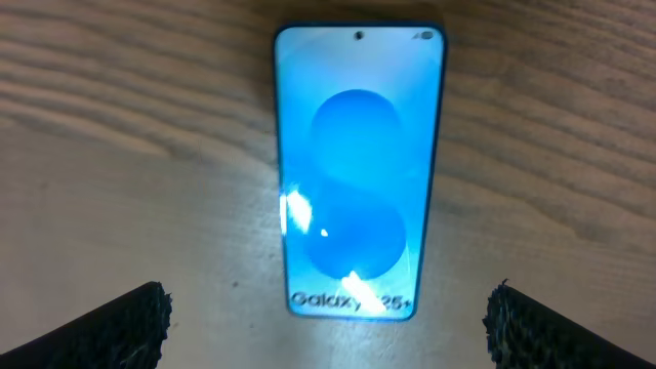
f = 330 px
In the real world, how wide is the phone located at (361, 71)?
74 mm
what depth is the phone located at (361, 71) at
147 mm
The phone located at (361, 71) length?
155 mm
